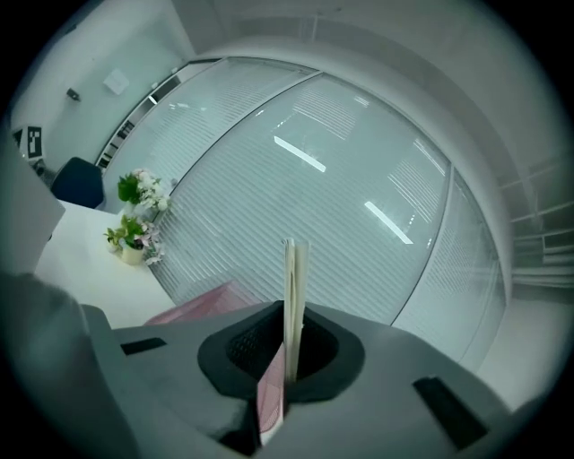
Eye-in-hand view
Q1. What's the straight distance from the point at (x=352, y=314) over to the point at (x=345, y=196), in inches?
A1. 17.6 in

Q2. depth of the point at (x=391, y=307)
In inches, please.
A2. 16.7 in

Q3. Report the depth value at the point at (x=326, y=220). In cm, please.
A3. 47.8 cm

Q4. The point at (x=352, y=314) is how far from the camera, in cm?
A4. 42.4 cm

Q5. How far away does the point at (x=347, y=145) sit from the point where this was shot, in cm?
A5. 53.1 cm

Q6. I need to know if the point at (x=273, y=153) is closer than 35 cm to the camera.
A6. no

